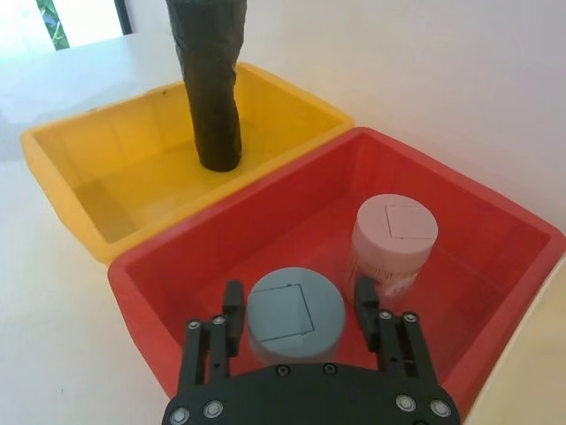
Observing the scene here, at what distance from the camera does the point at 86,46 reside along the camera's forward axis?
23.49 inches

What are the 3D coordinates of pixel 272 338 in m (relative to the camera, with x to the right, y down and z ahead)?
(-0.005, 0.059, 0.161)

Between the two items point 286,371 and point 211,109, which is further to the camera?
point 211,109

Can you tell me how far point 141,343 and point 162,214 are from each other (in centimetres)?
16.9

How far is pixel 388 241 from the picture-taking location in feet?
0.68

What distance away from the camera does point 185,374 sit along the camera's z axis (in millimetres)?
125

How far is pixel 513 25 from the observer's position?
0.842 feet

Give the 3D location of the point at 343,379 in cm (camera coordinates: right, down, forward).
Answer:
(1.9, 5.2, 10.7)

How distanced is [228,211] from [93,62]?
0.47 meters

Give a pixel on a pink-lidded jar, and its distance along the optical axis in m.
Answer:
(393, 240), 0.206 m

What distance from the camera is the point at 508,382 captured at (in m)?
0.23

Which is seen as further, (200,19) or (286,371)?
(200,19)

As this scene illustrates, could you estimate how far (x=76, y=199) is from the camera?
242 millimetres

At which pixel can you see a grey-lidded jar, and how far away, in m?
(294, 313), 0.170 m

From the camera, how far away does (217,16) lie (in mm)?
263

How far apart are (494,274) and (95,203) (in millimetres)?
357

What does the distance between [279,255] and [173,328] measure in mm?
100

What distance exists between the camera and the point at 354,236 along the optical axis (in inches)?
8.81
